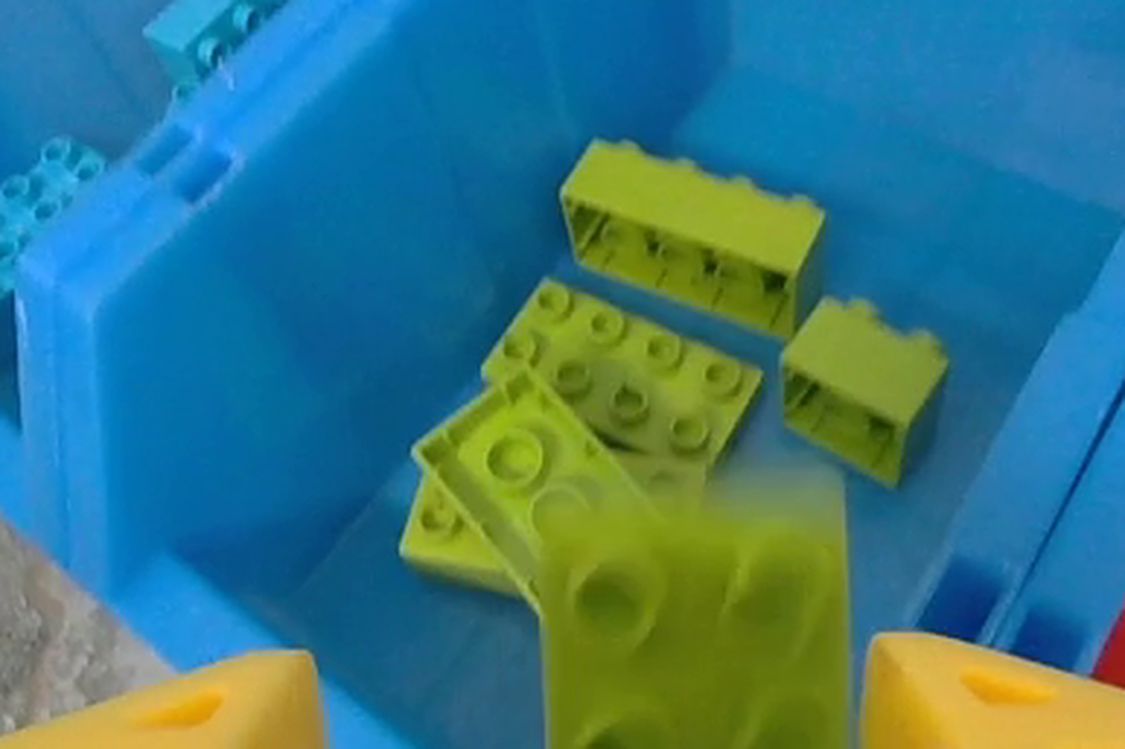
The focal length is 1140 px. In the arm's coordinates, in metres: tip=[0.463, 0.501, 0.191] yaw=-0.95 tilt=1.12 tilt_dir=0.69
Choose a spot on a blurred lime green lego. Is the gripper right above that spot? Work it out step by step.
Blurred lime green lego: pixel (706, 732)
Where the gripper would land: (599, 715)
Gap right in the picture ≈ 0.008 m
Gap up in the picture ≈ -0.001 m
Picture right, in the arm's axes = (cos(yaw), sin(yaw)) = (cos(-0.95), sin(-0.95)) = (0.582, -0.813)
Picture up, in the arm's axes = (-sin(yaw), cos(yaw)) = (0.813, 0.582)
Move = gap right × picture right + gap up × picture up = 0.008 × (0.582, -0.813) + (-0.001) × (0.813, 0.582) = (0.004, -0.007) m
Goal = tip + move = (0.463, 0.501) + (0.004, -0.007) = (0.467, 0.494) m
Length of the move = √(0.004² + (-0.007)²) = 0.008 m
Lined up (within 0.02 m)? 0.008 < 0.02, so yes
